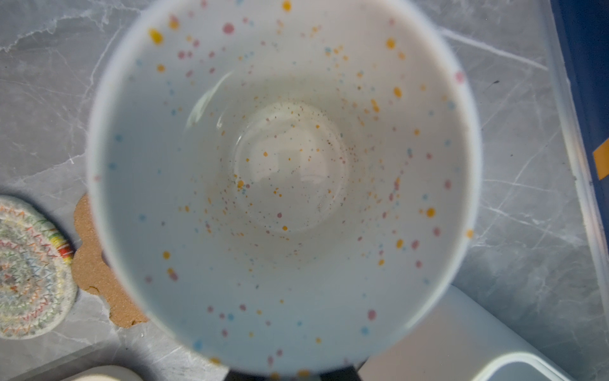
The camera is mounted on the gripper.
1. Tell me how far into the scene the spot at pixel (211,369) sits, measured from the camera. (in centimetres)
17.9 centimetres
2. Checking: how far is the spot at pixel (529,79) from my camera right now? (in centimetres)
14.7 centimetres
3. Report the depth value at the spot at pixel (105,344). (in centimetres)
17.7 centimetres
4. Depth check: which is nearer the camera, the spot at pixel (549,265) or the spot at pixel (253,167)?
the spot at pixel (253,167)
